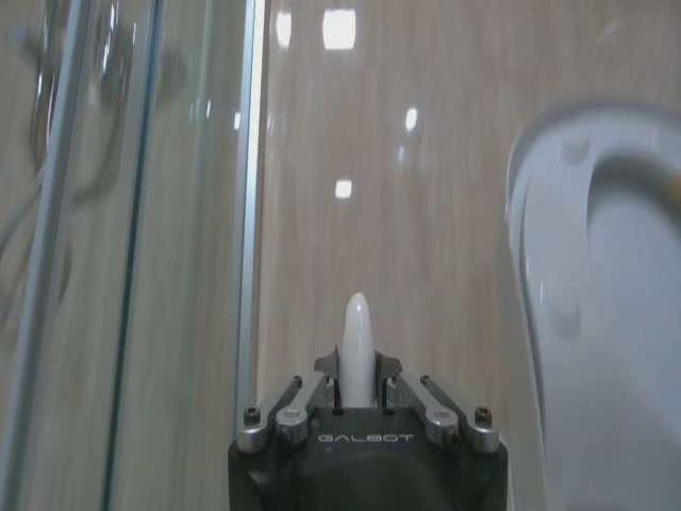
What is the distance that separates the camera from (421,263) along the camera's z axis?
71.2cm

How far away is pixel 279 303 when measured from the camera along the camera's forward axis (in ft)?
2.28

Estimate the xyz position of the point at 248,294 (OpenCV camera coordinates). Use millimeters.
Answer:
(-191, 44, 696)

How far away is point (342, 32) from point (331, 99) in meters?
0.14

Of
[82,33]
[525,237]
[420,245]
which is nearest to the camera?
[82,33]

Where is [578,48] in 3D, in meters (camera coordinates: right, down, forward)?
(0.572, -0.396, 0.819)

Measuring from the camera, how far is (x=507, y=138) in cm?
77.2

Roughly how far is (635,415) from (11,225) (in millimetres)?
1104

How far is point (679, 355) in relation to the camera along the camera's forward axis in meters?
0.42

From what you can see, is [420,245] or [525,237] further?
[420,245]

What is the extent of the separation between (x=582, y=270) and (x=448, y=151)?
16.73 inches

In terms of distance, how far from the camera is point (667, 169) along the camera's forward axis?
0.46m

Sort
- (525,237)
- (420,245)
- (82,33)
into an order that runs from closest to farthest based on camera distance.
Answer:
(82,33)
(525,237)
(420,245)

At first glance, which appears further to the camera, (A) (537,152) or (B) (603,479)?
(A) (537,152)

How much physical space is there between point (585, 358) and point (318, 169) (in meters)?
0.56

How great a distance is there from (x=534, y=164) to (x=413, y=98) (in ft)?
1.27

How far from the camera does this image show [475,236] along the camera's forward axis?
72.5 cm

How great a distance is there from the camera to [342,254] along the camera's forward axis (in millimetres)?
718

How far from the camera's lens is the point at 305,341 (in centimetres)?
67.6

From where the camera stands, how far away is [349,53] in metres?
0.83

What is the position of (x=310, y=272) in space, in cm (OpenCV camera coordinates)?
(-6.7, 1.0, 70.9)

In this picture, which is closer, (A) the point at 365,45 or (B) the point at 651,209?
(B) the point at 651,209

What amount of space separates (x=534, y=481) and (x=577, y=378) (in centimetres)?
9.4
